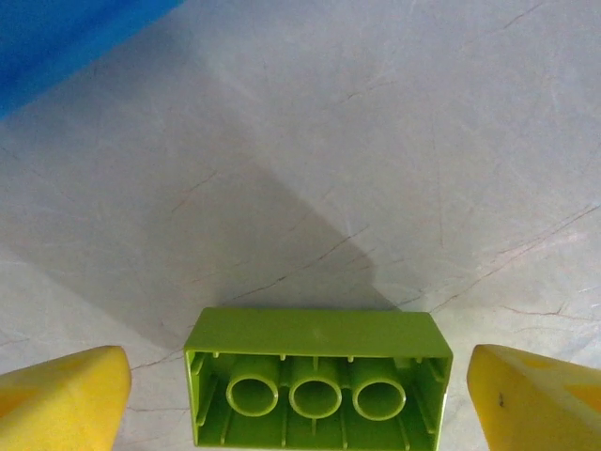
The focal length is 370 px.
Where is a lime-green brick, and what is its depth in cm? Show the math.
Pixel: (317, 334)
Opposite edges: (186, 376), (448, 381)
Apparent size = √((448 - 186)² + (381 - 376)²) = 262 px
Actual size ≈ 6.3 cm
Distance from the camera = focal length · actual size / apparent size = 370 · 6.3 / 262 = 8.9 cm
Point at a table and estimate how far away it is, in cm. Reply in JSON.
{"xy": [395, 140], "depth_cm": 9.3}
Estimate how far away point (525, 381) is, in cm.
7.2
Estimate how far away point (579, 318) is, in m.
0.106
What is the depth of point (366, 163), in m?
0.095
